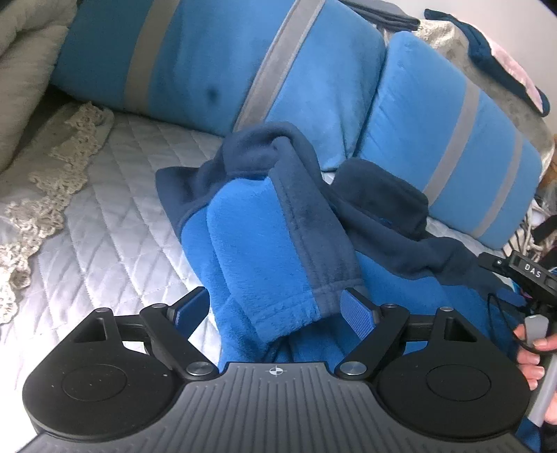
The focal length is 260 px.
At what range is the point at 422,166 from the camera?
1.387 feet

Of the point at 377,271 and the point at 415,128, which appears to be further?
the point at 415,128

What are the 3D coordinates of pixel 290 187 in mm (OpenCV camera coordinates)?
(10, -33, 183)

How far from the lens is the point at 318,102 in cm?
35.4

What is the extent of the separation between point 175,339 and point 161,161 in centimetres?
31.5

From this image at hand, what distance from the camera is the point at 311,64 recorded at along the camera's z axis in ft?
1.062

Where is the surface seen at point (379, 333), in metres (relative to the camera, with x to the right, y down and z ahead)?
(0.034, 0.033, 0.076)

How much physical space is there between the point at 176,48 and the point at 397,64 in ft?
1.206

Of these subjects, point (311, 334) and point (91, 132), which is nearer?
point (311, 334)

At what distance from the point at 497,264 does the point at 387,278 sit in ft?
0.447

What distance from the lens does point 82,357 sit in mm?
52

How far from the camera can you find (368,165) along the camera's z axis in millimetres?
326

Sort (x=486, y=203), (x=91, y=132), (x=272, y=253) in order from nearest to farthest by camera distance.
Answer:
(x=272, y=253) < (x=91, y=132) < (x=486, y=203)

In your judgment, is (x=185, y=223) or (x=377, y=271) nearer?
(x=185, y=223)

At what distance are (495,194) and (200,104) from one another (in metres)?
0.648

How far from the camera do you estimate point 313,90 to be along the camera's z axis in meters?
0.344

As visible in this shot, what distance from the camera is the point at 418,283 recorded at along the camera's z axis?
31.5 centimetres

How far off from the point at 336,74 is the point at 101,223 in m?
0.381

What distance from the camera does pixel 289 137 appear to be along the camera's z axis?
22.1 centimetres

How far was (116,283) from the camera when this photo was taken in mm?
205

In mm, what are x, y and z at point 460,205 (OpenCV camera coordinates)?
(406, -62, 462)

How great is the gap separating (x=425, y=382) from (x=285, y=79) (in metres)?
0.387

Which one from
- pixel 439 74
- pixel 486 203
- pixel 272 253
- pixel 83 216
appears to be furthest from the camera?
pixel 486 203
